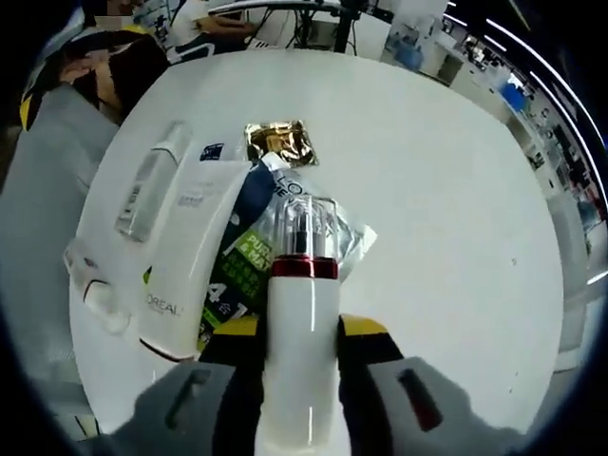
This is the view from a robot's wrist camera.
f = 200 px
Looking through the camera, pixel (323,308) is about 3.7 in away.
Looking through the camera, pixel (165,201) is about 6.0 in away.
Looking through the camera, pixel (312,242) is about 4.4 in away.
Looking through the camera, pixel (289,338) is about 3.4 in away.
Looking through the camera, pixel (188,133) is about 6.8 in away.
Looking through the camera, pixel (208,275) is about 4.6 in away.
